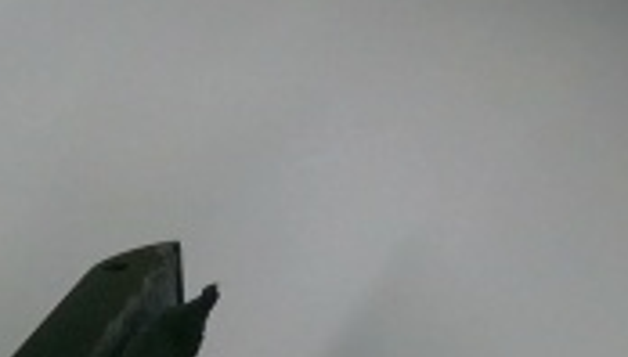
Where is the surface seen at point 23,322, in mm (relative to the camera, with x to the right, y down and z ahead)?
(-69, 35, 187)

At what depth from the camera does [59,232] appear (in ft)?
0.67

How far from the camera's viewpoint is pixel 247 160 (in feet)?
0.74

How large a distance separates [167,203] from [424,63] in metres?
0.10

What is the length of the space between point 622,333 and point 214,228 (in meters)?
0.11

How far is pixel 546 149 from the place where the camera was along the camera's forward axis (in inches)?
9.56

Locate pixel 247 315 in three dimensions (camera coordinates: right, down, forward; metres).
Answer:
(-0.016, 0.035, 0.195)

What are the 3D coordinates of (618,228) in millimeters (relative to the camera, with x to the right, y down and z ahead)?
(91, 15, 228)

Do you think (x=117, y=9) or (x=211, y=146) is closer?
(x=211, y=146)

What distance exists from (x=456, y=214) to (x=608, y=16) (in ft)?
0.37

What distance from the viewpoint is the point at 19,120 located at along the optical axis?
0.22 m

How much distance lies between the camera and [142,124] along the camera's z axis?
0.23 meters

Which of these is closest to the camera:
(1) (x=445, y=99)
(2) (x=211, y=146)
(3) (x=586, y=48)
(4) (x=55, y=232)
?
(4) (x=55, y=232)

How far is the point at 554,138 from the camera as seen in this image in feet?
0.81

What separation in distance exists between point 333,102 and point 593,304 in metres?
0.10

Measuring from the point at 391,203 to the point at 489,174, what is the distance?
3.4 cm

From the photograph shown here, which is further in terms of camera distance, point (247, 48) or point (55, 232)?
point (247, 48)

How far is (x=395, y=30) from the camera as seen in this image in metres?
0.26

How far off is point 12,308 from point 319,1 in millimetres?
140

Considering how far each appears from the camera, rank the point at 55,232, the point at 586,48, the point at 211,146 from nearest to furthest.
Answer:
the point at 55,232
the point at 211,146
the point at 586,48

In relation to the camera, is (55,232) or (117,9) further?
(117,9)

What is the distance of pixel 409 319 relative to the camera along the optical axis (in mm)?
201

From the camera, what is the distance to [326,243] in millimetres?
211
